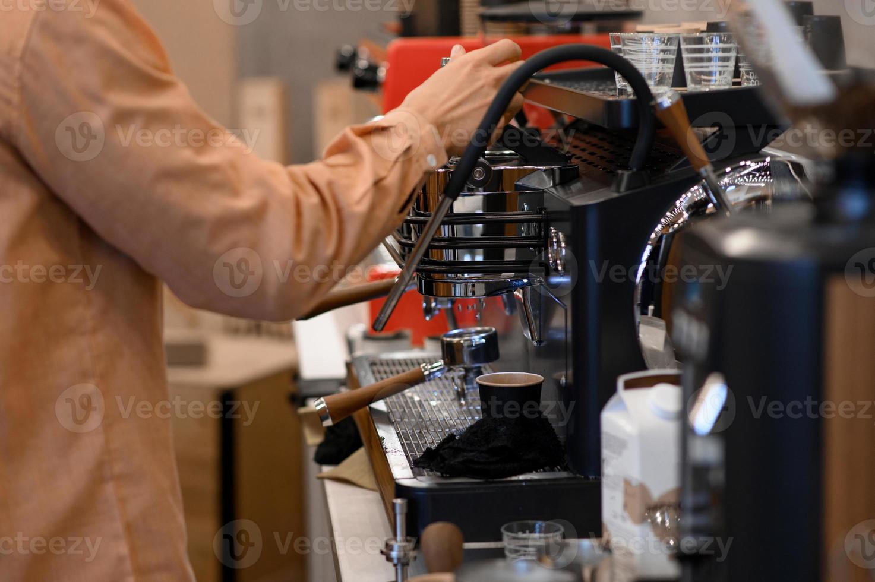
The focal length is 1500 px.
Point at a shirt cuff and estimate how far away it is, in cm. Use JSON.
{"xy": [416, 138], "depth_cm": 161.6}
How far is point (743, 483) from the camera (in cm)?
128.9
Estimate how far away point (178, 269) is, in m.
1.517
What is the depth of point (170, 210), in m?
1.478
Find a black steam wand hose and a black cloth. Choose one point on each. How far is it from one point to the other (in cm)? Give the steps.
Black steam wand hose: at (492, 126), depth: about 160.0 cm
Black cloth: at (496, 450), depth: about 167.4 cm
Gap in the image plane: about 35.4 cm
Depth gap = 167.4 - 160.0 = 7.4 cm
Total distance = sqrt(gap in the image plane^2 + depth gap^2) = sqrt(35.4^2 + 7.4^2) = 36.2 cm
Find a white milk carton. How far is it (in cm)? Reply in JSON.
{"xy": [643, 474], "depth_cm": 144.2}
